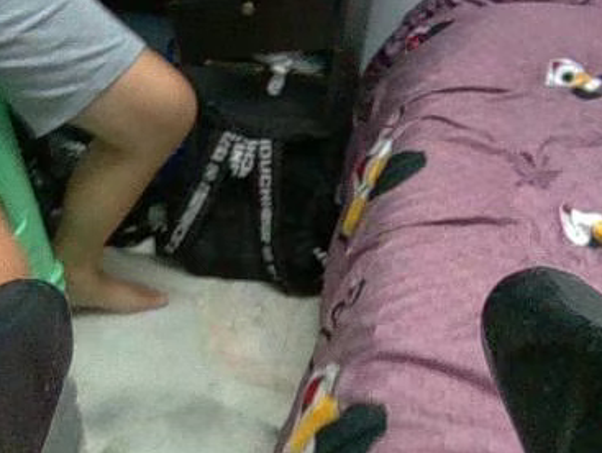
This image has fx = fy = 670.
The purple blanket at (432, 322) vs the spot at (199, 334): is the first one nearer the camera? True or false? true
Determine the distance from the purple blanket at (432, 322) to the spot at (371, 123). Roughly is fine. approximately 61 cm
Estimate depth: the spot at (215, 212). Roughly is fine. approximately 121 cm
Estimate, in the real 3D scene, the distance from the spot at (84, 86) to the spot at (215, 212). Roughly is fine. approximately 41 cm
what depth is the spot at (228, 110) at
Roughly is fine. approximately 116 cm
